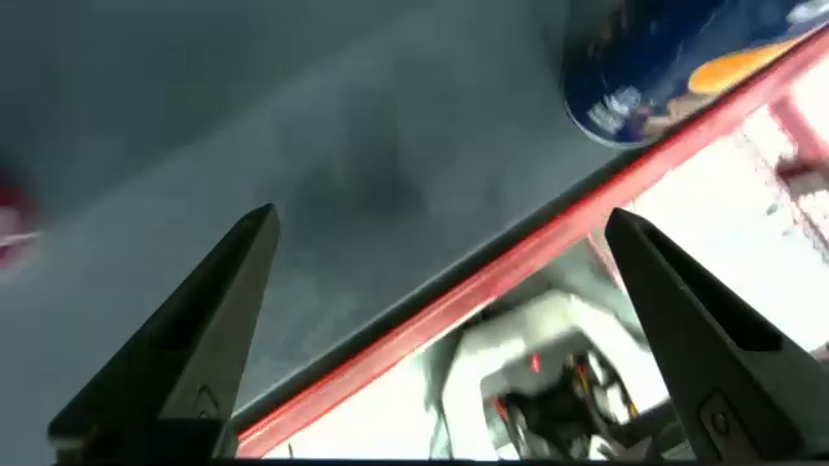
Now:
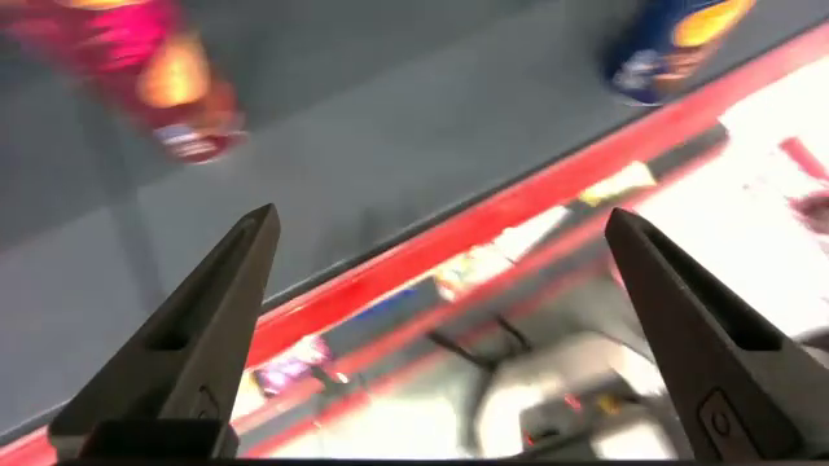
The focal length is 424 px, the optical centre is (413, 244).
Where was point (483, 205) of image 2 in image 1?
[406, 325]
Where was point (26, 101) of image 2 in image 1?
out of view
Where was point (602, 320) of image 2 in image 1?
[570, 276]
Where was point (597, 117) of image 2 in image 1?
[563, 171]
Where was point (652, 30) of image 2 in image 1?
[649, 67]
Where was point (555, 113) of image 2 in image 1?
[501, 169]
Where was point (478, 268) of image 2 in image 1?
hidden
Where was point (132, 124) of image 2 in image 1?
out of view
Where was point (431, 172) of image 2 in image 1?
[327, 281]
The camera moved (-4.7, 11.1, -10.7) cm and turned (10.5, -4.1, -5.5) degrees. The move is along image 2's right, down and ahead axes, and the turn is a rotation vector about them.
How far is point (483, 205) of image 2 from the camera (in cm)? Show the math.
Match in image 1: (406, 325)
Lens distortion: small
Corrected for the turn = (406, 325) rotated by (-10.5, 4.1, 5.5) degrees = (425, 410)
Disparity in y = 410 − 205 = 205 px
Pixels from centre = 410 − 244 = 166 px
Depth = (focal length × move down − pixels from centre × move ahead) / disparity = (424 × 11.1 − 166 × (-10.7)) / 205 = (4706.4 − (-1776.2)) / 205 = 6482.6 / 205 = 31.6 cm
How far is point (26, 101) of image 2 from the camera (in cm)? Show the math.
Match in image 1: out of view, so can't triangulate
Depth ≈ 36.8 cm
